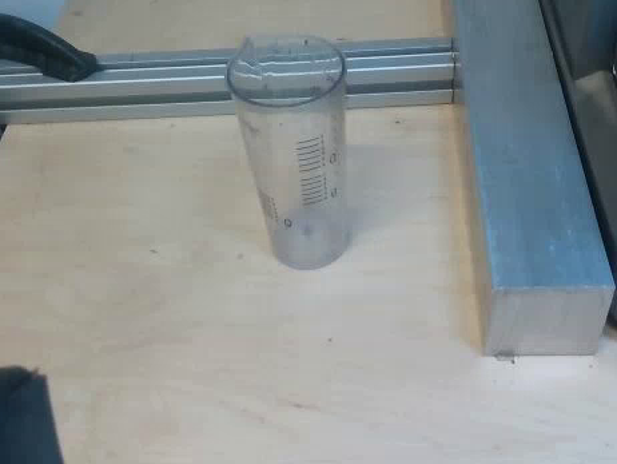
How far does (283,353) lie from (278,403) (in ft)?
0.086

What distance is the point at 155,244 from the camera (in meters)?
0.438

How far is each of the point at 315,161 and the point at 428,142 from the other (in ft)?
0.432

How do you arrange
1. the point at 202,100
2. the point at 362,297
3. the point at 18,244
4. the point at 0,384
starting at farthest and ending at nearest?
the point at 202,100, the point at 18,244, the point at 362,297, the point at 0,384

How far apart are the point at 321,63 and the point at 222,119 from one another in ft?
0.492

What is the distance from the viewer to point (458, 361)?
0.372 m

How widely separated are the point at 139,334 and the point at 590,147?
235mm

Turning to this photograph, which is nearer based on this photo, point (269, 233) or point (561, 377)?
point (561, 377)

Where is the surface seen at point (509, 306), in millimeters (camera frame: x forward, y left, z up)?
(345, -86, -32)

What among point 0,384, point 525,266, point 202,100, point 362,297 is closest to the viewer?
point 0,384

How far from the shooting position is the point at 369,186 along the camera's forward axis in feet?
1.485

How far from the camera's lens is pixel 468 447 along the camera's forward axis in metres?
0.343

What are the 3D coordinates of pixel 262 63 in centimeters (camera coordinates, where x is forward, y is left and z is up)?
(36.5, 2.1, 7.6)

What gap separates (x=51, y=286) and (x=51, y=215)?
0.052m

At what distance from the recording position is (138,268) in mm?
427

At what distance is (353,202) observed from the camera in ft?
1.462

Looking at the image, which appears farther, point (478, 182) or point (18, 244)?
point (18, 244)

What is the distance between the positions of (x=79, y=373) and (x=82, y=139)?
0.559 ft

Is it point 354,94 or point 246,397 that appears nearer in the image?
point 246,397

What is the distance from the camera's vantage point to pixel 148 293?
415mm

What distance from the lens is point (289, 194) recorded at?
0.375 m

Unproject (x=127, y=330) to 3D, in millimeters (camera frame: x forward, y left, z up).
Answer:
(401, 89, -48)

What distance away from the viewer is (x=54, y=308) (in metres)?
0.415
